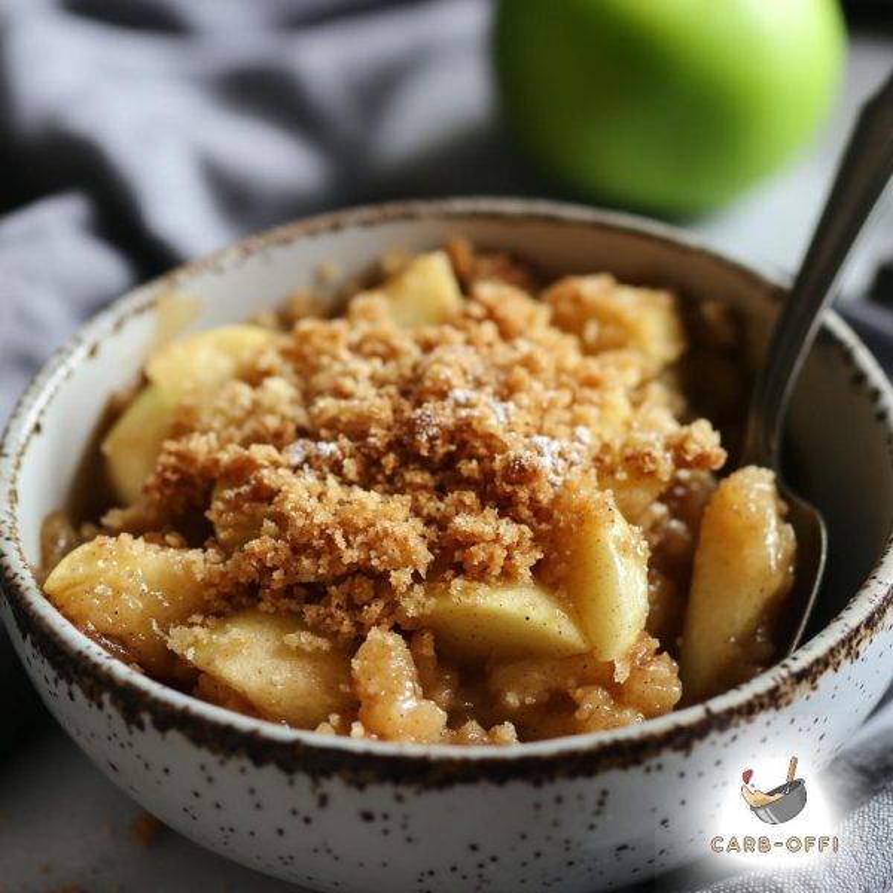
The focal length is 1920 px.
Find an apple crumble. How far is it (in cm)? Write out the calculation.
Position in the image: (430, 514)
Edge pixels: (49, 520), (782, 508)
Span in pixels = √((782 − 49)² + (520 − 508)²) = 733 px
Physical span ≈ 12.4 cm
Distance from the camera = focal length × physical span / span in pixels = 1920 × 12.4 / 733 = 32.5 cm
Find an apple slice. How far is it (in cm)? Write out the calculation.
Position in the image: (737, 585)
Edge pixels: (710, 695), (761, 469)
Span in pixels = √((761 − 710)² + (695 − 469)²) = 232 px
Physical span ≈ 4.0 cm
Distance from the camera = focal length × physical span / span in pixels = 1920 × 4.0 / 232 = 33.1 cm
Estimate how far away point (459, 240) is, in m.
0.405
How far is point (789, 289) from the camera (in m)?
0.371
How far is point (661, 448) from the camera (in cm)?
33.2
